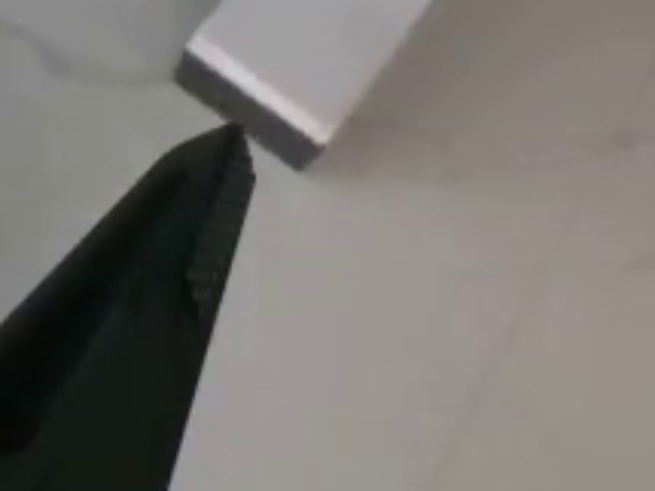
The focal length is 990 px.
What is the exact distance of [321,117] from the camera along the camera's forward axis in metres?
0.860

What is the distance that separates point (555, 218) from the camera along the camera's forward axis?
984 mm

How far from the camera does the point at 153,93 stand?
92.4cm

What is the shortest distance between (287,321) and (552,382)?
0.261 meters

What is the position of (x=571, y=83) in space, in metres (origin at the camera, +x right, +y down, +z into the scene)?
(0.258, -0.171, 1.021)

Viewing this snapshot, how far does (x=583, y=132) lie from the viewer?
39.77 inches

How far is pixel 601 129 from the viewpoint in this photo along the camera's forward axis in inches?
40.02

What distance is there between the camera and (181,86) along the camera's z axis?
92.9 centimetres

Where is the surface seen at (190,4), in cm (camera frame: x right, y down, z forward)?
(-12.0, -22.0, 93.5)

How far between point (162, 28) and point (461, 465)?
48.0 cm

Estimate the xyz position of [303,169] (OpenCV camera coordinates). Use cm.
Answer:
(-1.9, -7.2, 95.3)

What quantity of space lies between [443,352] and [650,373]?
0.719 ft

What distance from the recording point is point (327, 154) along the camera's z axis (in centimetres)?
95.8

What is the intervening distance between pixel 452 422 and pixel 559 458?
4.41 inches

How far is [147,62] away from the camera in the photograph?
0.926m

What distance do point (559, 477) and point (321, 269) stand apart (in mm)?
300

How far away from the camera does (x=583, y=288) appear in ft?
3.209
